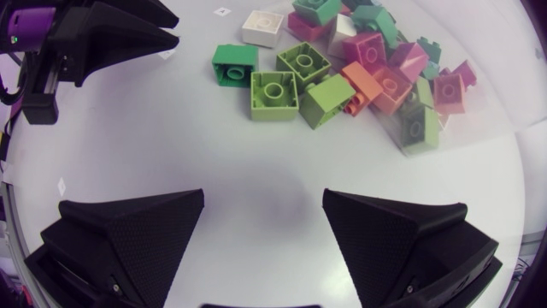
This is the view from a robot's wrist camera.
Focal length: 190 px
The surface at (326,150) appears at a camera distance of 14.1 centimetres.
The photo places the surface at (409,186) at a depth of 13.3 centimetres.
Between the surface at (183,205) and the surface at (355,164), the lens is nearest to the surface at (183,205).
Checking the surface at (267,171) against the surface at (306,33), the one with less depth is the surface at (267,171).
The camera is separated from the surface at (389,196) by 13.1 centimetres.
